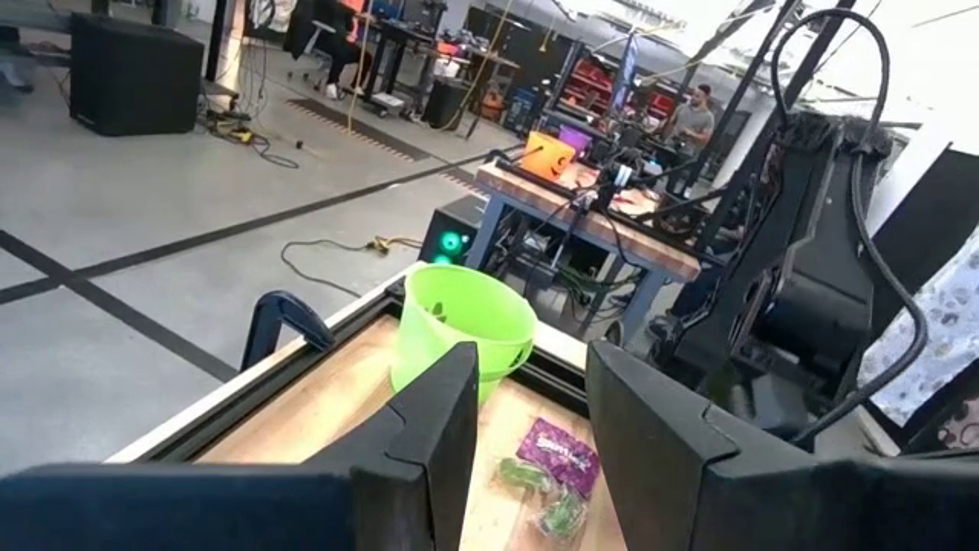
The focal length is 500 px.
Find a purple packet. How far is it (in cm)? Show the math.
Location: (552, 450)
Edges: (526, 434), (595, 477)
Size in the image = √((595 − 526)² + (477 − 434)²) = 81 px
True size ≈ 8.4 cm
Depth = focal length × true size / size in the image = 500 × 8.4 / 81 = 51.9 cm
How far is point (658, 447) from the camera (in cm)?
7.1
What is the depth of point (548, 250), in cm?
274.6
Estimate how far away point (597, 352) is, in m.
0.099
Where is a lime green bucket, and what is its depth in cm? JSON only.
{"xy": [464, 306], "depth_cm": 58.8}
